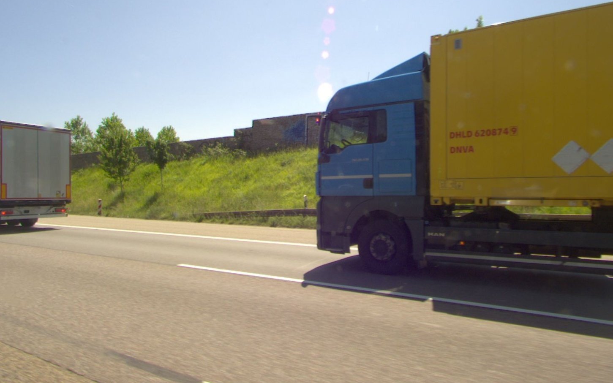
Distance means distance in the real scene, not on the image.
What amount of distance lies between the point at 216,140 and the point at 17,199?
781 inches

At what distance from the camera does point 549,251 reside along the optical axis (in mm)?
7566

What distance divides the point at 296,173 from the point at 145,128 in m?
59.5

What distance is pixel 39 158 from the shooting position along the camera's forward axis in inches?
627

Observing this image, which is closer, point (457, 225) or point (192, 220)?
point (457, 225)

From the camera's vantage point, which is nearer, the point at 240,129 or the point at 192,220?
the point at 192,220

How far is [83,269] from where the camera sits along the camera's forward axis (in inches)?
316

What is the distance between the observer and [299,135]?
29294 mm

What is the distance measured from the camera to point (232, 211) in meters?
20.0

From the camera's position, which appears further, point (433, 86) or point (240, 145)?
point (240, 145)

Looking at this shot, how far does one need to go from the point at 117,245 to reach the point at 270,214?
7.81 metres

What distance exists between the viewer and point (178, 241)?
12.6 metres

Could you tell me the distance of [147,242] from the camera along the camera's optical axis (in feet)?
40.3

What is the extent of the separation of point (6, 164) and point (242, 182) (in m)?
13.3

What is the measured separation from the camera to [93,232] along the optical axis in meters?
15.3

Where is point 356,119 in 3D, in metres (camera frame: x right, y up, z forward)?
(1.02, 1.41, 8.46)

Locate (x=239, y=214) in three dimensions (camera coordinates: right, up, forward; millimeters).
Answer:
(-3173, -1036, 19686)

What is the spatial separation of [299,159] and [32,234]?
15.3m

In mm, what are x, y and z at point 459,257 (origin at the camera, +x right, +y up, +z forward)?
(2468, -1019, 6697)

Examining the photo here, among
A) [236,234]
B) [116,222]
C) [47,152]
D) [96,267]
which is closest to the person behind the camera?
[96,267]

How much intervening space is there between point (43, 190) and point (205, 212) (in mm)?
7362

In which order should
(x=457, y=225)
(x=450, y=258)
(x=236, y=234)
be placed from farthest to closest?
(x=236, y=234)
(x=457, y=225)
(x=450, y=258)

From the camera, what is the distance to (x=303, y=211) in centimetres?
1757
